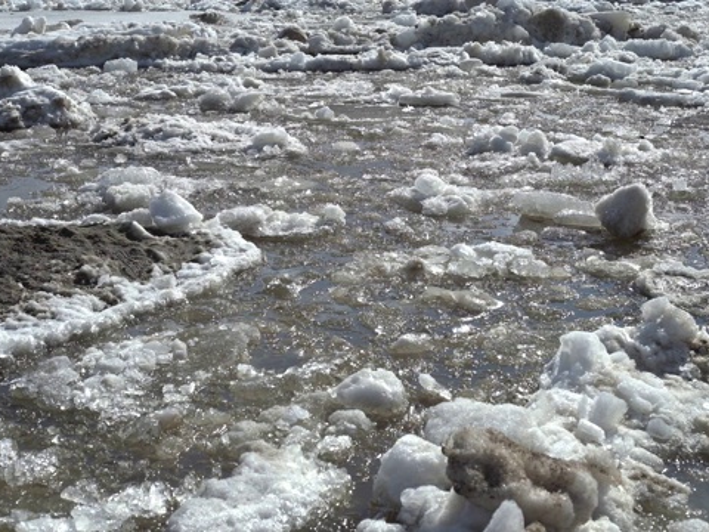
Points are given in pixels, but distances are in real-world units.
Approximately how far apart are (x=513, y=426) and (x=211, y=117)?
6422 millimetres

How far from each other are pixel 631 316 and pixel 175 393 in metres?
2.04

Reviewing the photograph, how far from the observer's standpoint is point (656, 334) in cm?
383

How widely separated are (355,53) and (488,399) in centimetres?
1086

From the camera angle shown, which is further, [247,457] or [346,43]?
[346,43]

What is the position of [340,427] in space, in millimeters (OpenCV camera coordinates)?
(-48, 547, 3237)

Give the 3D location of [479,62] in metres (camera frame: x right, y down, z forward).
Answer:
(1.61, -2.63, 12.47)

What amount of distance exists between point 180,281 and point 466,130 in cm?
444

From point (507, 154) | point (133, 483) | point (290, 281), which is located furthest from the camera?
point (507, 154)

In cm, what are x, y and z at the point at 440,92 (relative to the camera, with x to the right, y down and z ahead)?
(88, -178, 983)

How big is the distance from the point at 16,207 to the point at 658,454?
13.8 feet

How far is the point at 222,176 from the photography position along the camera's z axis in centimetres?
664

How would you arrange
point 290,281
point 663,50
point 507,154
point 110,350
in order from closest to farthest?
point 110,350 < point 290,281 < point 507,154 < point 663,50

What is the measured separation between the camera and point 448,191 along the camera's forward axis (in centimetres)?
602

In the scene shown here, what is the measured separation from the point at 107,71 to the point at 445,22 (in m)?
5.39

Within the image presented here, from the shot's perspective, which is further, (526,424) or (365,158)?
(365,158)

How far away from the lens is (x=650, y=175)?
6.75 m

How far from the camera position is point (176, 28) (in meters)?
14.0

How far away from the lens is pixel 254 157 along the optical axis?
7.19m

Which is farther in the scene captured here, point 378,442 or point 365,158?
point 365,158

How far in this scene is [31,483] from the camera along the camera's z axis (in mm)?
2877

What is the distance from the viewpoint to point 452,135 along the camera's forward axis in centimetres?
817

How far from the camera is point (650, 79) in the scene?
1114 cm
